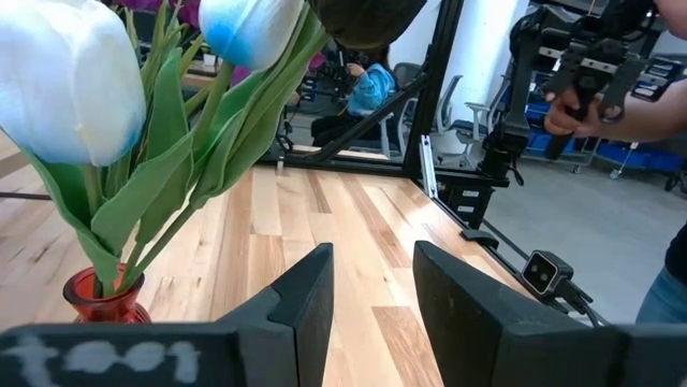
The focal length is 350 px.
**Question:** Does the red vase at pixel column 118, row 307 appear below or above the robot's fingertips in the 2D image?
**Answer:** Below.

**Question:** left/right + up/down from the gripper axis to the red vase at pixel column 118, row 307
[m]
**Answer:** left by 0.132 / down by 0.064

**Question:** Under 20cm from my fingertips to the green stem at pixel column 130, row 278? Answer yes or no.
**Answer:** Yes.

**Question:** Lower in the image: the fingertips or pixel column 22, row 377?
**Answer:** Pixel column 22, row 377.

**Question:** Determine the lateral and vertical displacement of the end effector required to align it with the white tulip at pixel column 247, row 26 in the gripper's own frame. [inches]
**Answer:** left by 1.6 / up by 2.7

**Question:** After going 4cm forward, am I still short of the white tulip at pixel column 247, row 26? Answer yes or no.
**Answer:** No.

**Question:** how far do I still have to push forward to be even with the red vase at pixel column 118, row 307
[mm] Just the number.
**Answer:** 56

